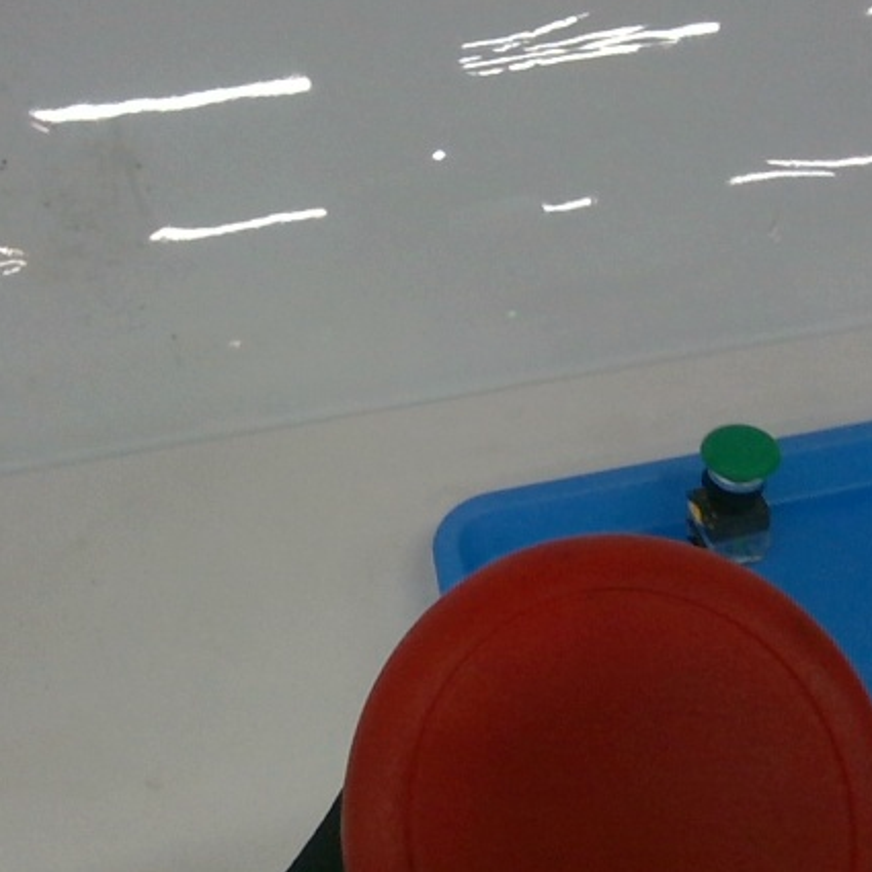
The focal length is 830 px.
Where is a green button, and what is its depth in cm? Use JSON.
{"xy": [741, 454], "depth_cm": 39.7}
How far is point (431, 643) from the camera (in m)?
0.065
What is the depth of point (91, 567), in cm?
48.4
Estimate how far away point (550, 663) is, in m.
0.069
